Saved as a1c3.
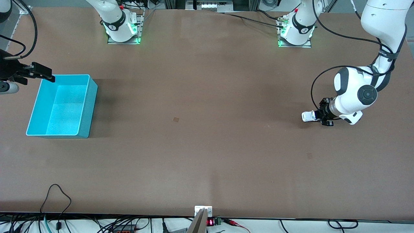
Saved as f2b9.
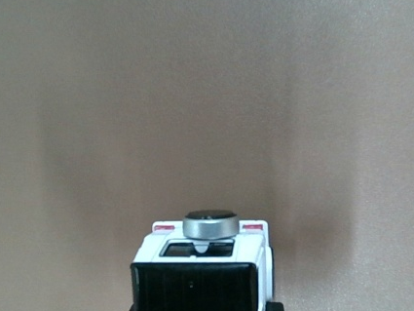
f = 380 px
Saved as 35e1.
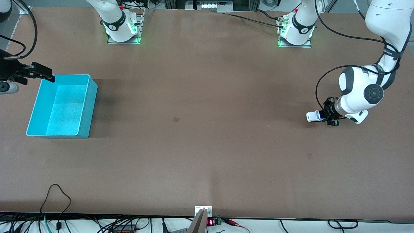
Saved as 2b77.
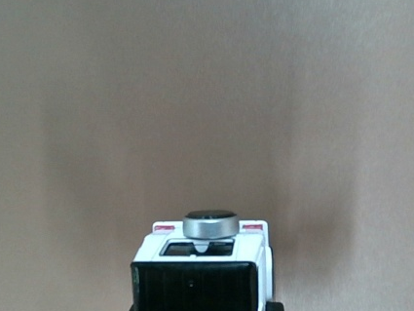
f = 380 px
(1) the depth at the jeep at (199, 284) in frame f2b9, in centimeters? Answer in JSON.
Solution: {"value_cm": 12.1}
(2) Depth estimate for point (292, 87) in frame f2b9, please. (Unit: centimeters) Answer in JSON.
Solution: {"value_cm": 16.5}
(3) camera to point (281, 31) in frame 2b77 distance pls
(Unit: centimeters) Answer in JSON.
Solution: {"value_cm": 16.6}
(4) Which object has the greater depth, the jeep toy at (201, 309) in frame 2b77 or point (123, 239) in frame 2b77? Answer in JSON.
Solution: {"value": "point (123, 239) in frame 2b77"}
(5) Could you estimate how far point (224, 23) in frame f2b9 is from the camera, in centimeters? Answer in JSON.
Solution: {"value_cm": 16.9}
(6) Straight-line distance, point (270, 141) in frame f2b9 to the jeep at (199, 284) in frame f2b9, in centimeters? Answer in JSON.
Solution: {"value_cm": 7.3}
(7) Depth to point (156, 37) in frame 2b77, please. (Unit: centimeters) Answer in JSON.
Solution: {"value_cm": 17.6}
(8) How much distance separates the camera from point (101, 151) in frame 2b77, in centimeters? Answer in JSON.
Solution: {"value_cm": 18.2}
